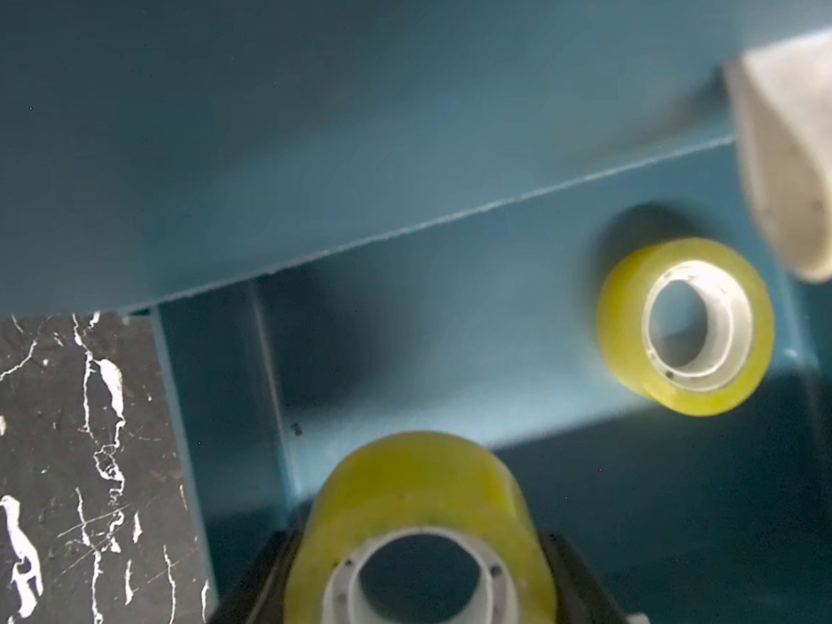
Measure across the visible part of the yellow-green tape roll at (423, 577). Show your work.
True size: about 4.2 cm
Edge pixels: (289, 577), (551, 577)
Size in pixels = 551 - 289 = 262 px
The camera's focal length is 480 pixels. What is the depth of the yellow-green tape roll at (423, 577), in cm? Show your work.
Depth = focal length * true size / size in pixels = 480 * 4.2 / 262 = 7.7 cm
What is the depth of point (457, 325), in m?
0.160
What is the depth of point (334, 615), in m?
0.078
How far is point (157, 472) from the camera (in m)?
0.226
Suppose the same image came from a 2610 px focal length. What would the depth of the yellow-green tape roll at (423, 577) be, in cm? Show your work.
Depth = focal length * true size / size in pixels = 2610 * 4.2 / 262 = 41.8 cm
